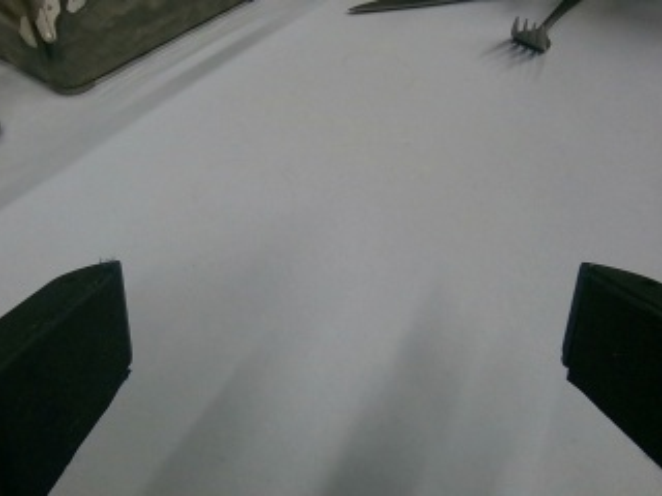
- Check if point (321, 441) is closer to camera than point (185, 288). True or false?
- True
- What's the camera's distance to point (160, 414)? Round it.
- It's roughly 5 inches from the lens.
- What distance is point (332, 424) from the camera at? Round it.
- Its depth is about 5 inches.
- Which one is closer to the lens, point (603, 244) or point (638, 112), in this image?
- Point (603, 244) is closest.
- I want to know how far point (369, 38) is from the camera. Round it.
- 11 inches from the camera.
